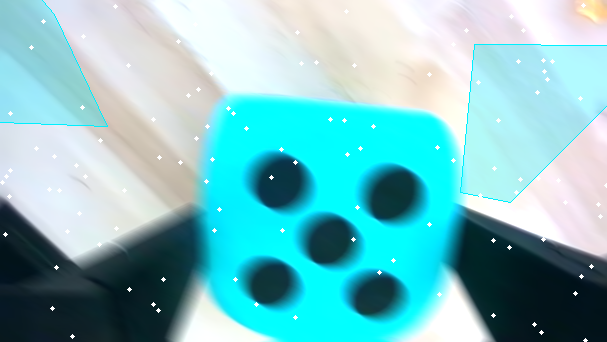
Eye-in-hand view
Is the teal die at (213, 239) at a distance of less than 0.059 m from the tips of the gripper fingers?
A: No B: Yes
B
